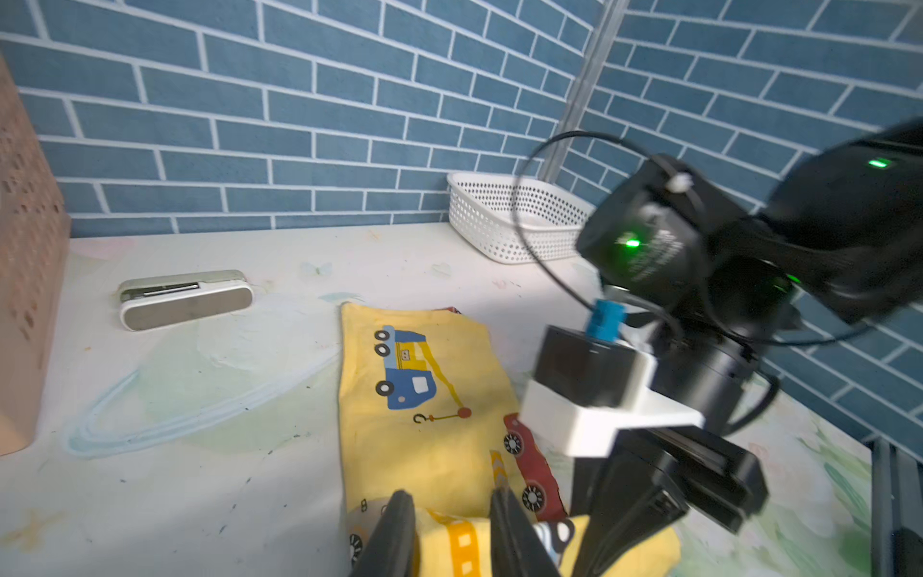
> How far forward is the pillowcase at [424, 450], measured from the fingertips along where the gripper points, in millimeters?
137 mm
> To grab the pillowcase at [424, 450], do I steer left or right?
Left
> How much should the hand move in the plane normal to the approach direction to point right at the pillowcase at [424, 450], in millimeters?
Left: 23 mm and down: 142 mm
